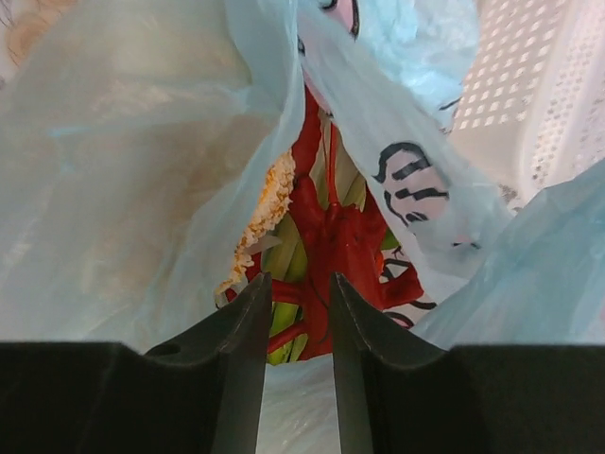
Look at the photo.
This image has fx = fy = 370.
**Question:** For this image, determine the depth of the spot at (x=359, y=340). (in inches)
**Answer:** About 3 in.

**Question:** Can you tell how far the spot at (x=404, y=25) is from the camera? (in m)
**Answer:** About 0.14 m.

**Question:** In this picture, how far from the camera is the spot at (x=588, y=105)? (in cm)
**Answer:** About 41 cm.

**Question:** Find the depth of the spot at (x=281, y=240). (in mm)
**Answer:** About 251 mm.

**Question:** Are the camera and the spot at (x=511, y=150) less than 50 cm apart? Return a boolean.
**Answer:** True

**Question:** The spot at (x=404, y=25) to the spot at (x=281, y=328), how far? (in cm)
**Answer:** About 20 cm.

